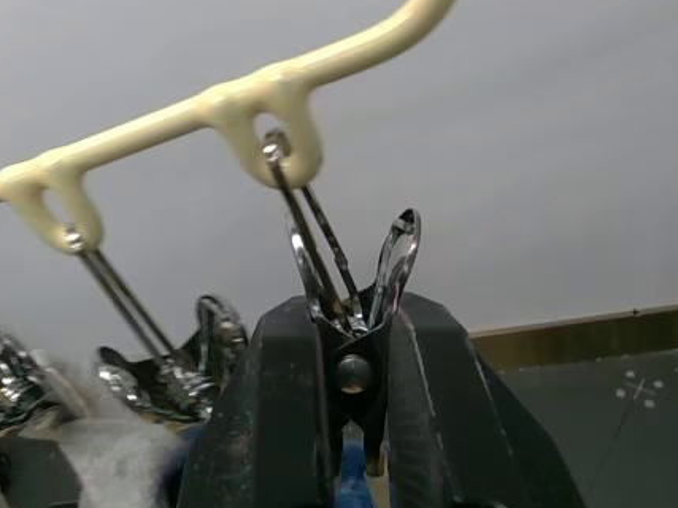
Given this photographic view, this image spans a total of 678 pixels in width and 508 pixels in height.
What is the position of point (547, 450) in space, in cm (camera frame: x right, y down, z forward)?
(2.2, 2.1, 6.9)

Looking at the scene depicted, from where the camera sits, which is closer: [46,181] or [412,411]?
[412,411]

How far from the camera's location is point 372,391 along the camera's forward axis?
0.297ft

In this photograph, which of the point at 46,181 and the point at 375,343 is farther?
the point at 46,181

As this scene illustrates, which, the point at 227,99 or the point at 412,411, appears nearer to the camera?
the point at 412,411

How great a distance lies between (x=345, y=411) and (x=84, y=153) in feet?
0.308

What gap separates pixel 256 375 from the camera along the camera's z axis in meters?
0.074

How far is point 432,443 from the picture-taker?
0.224 feet

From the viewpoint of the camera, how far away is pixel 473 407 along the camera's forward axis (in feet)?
0.234

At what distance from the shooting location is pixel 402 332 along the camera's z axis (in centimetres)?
8.6

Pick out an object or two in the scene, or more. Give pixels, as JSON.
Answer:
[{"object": "metal clip", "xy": [350, 283]}]

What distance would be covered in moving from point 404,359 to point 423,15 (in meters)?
0.068

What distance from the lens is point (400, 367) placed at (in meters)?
0.083

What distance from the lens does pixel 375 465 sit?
0.299 feet

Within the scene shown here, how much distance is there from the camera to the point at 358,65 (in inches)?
4.85

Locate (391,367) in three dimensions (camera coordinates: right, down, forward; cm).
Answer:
(0.7, 1.6, 8.8)

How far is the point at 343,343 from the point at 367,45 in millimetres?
63

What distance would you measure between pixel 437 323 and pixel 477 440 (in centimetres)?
2.0
